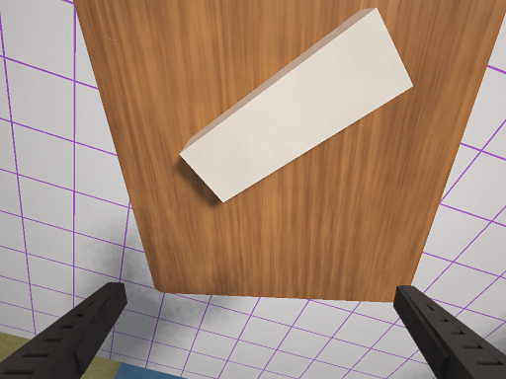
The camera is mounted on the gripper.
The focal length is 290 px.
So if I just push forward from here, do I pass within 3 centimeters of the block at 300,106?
no
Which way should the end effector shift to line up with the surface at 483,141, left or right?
right
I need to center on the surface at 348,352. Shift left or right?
right
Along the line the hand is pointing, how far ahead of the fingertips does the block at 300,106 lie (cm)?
11.7 centimeters
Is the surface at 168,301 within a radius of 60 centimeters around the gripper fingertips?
yes
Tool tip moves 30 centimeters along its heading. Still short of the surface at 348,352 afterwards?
no
